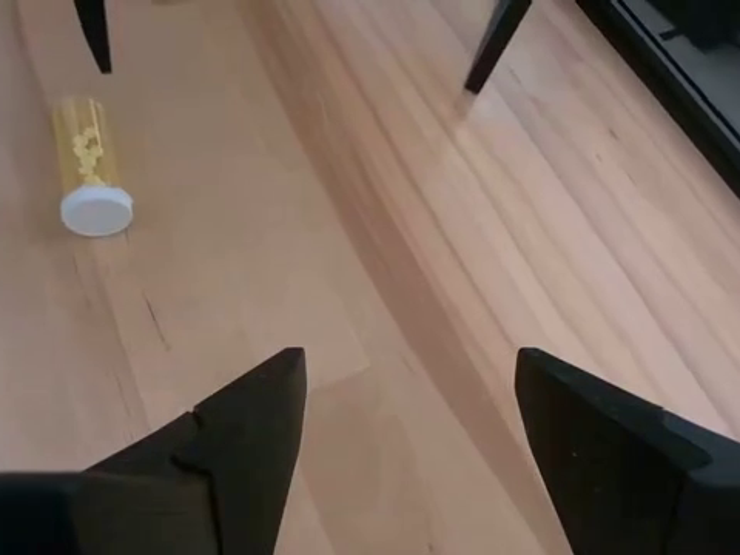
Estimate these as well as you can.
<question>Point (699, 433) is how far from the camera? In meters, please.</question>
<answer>Close to 0.067 m.</answer>
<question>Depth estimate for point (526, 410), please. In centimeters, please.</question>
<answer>Point (526, 410) sits about 10.1 cm away.</answer>
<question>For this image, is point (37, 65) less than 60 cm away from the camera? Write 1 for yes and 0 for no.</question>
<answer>1</answer>
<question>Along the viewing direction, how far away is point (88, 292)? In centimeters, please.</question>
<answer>20.9 cm or so.</answer>
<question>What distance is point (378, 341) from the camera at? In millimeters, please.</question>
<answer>Approximately 231 mm.</answer>
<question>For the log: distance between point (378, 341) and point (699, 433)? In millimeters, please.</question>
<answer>I get 169 mm.</answer>
